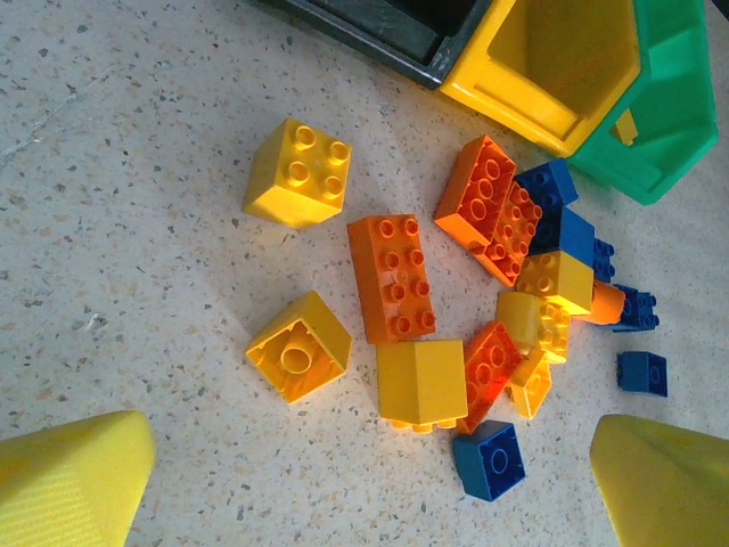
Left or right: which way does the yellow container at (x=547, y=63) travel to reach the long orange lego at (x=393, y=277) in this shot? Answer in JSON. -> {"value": "left"}
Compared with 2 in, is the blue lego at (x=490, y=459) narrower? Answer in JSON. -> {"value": true}
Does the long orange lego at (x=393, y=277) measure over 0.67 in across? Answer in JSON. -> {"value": true}
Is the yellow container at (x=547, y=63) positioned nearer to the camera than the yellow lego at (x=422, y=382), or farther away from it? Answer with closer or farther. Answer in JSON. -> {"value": "farther"}
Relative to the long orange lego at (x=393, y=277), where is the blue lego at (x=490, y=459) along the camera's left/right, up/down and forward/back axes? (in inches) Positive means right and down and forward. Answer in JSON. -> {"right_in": 2.1, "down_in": 3.9, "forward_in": 0.6}
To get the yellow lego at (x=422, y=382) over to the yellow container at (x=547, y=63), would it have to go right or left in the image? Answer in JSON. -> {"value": "right"}
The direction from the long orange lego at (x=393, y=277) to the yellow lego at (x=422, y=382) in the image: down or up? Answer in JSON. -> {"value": "down"}
